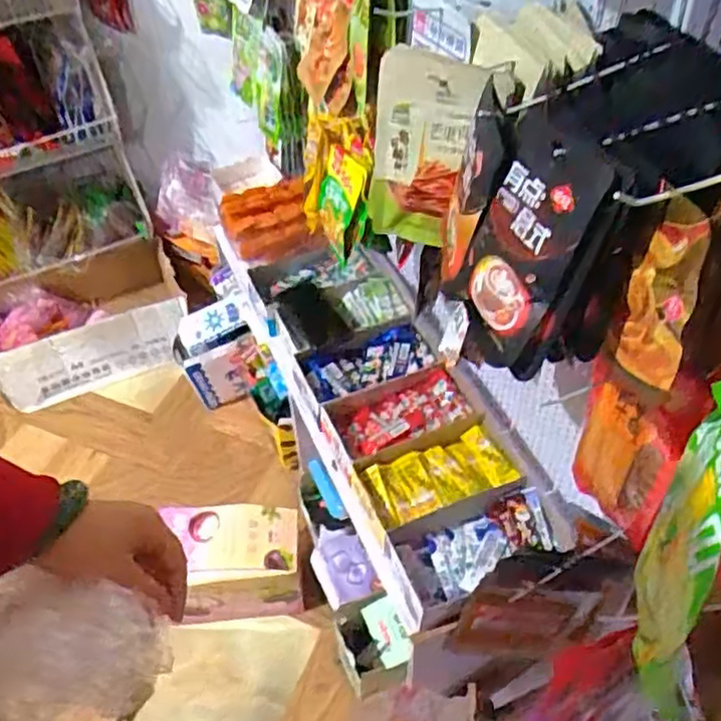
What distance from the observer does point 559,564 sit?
2.783ft

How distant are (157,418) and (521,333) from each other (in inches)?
45.85

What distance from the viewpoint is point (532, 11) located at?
0.648 metres

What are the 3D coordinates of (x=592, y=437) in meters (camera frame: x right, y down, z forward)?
(0.253, 0.083, 0.766)

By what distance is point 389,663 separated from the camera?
3.332 ft

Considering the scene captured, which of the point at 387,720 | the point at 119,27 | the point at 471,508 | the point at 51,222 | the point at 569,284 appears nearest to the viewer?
the point at 569,284

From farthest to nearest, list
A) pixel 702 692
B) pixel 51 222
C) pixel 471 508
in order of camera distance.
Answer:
1. pixel 51 222
2. pixel 471 508
3. pixel 702 692

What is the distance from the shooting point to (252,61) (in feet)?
3.783

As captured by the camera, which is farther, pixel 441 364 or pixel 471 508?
pixel 441 364

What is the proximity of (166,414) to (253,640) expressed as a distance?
0.523 m

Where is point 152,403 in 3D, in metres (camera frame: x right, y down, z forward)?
(-0.451, 0.092, 1.526)

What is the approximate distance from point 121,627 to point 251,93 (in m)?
1.022

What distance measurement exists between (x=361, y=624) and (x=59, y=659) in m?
0.731

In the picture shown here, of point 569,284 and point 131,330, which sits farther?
point 131,330

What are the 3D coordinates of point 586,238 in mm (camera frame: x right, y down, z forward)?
(144, -77, 448)

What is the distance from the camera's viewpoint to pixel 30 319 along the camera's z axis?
1570 mm

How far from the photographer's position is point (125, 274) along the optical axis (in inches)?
67.67

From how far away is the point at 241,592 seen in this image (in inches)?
45.26

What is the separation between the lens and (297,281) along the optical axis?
1.294 m

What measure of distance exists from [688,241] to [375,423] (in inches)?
28.86

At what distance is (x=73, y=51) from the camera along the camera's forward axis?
1.383 meters

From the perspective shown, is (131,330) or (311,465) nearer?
(311,465)

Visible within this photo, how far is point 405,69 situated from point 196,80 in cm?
106.4
